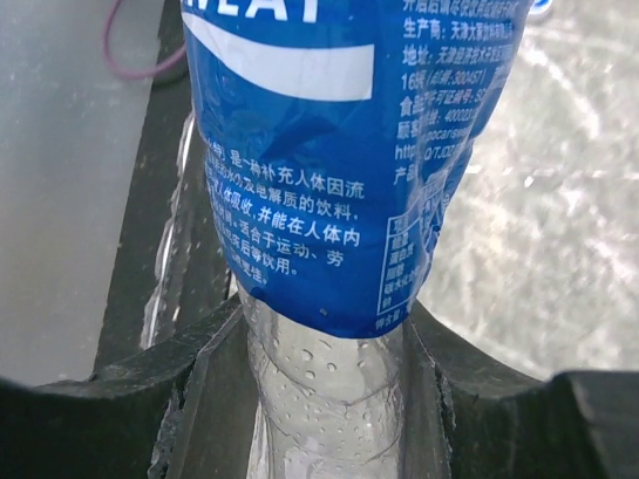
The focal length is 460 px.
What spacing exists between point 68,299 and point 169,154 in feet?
0.553

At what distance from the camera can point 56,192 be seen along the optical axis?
481mm

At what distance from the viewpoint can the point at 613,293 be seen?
349 mm

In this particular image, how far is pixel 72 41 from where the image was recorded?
0.527 metres

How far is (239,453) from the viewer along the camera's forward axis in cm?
11.8

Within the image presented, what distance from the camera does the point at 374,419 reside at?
0.325ft

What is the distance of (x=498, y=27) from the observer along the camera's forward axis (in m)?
0.061

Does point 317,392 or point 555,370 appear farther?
point 555,370

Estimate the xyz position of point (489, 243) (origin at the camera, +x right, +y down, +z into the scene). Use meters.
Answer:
(0.143, 0.003, 0.379)

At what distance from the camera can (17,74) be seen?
0.533 metres

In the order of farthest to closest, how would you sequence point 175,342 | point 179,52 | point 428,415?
point 179,52 > point 175,342 > point 428,415

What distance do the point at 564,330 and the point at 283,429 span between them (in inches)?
12.38

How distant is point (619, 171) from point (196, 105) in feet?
1.321

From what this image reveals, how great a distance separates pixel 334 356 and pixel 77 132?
1.639ft

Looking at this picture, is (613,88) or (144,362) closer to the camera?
(144,362)

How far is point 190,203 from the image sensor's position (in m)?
0.445

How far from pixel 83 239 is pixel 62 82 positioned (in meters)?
0.189

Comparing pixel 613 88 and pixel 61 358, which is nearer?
pixel 613 88

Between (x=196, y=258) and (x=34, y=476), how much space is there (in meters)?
0.393

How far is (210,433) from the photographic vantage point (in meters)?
0.092

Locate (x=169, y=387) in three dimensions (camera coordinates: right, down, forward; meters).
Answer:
(-0.023, 0.023, 0.073)

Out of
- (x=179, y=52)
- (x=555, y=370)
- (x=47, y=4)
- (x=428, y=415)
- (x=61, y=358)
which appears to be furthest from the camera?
(x=47, y=4)

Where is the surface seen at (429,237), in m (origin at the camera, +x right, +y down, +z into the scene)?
(0.018, 0.000, 0.076)
